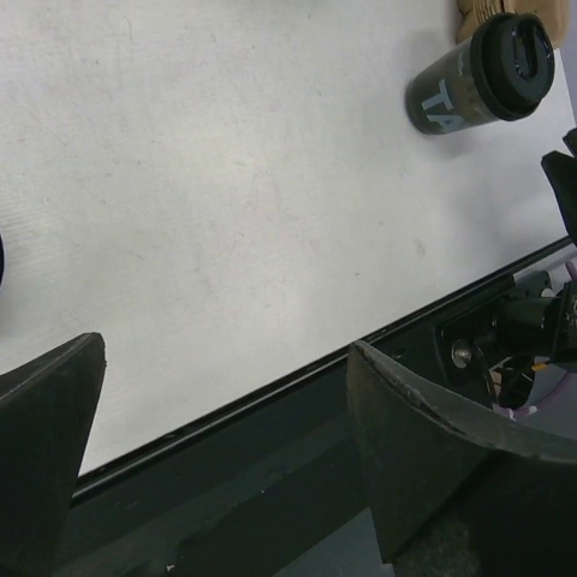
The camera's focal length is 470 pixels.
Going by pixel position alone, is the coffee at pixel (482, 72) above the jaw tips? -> yes
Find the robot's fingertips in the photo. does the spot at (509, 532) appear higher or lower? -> lower
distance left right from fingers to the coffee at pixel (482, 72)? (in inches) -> 7.8 to the right
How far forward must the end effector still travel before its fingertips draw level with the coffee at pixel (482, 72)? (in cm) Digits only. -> 29.9
